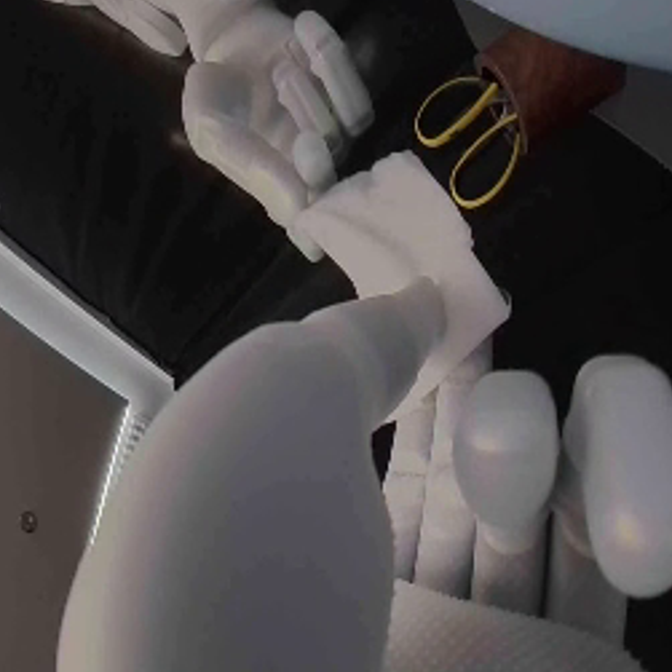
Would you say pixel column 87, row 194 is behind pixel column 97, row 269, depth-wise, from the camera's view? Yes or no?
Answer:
no
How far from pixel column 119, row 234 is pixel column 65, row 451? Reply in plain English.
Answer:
They're about 69.5 cm apart.
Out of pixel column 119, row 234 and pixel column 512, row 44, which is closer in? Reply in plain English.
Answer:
Should be pixel column 512, row 44.
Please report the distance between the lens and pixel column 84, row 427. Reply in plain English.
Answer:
The camera is 124.7 cm from pixel column 84, row 427.
